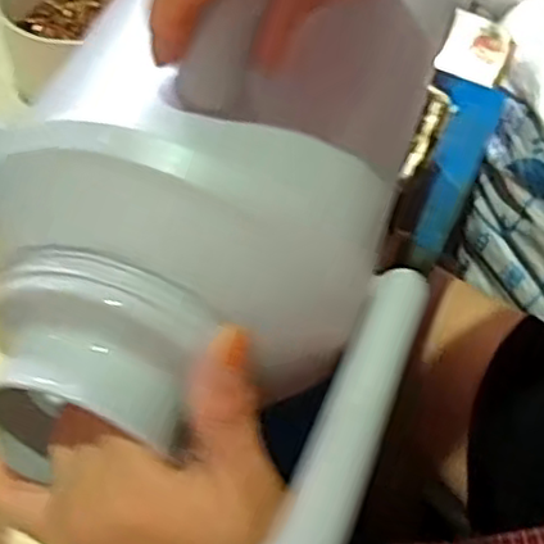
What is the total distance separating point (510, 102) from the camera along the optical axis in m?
0.735

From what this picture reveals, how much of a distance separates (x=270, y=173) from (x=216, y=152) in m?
0.019

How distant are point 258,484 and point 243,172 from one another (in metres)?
0.101

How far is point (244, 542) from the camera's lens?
0.842 feet

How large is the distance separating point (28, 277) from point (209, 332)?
0.063m

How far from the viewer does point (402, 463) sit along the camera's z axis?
0.697m

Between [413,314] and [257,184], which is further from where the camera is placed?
[413,314]

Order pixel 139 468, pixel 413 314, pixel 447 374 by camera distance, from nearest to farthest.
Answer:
pixel 139 468 → pixel 413 314 → pixel 447 374

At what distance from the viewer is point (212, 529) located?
0.253 metres

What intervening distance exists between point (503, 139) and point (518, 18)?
0.425 ft

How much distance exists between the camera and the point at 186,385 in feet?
0.849

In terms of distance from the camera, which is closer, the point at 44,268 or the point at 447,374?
the point at 44,268

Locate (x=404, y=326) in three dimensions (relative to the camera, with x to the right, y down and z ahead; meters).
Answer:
(0.051, 0.021, 0.312)

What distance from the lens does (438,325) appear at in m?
0.669

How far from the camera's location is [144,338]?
0.254 meters

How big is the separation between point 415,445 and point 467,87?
297mm

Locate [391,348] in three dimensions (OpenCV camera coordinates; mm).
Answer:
(45, 28, 303)

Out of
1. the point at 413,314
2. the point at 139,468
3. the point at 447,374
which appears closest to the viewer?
the point at 139,468

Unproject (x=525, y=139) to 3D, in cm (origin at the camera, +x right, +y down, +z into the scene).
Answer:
(22.4, -11.8, 71.2)

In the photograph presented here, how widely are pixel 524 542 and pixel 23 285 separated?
46.6cm

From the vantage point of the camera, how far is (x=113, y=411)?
0.249 m

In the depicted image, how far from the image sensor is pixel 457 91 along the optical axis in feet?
2.046
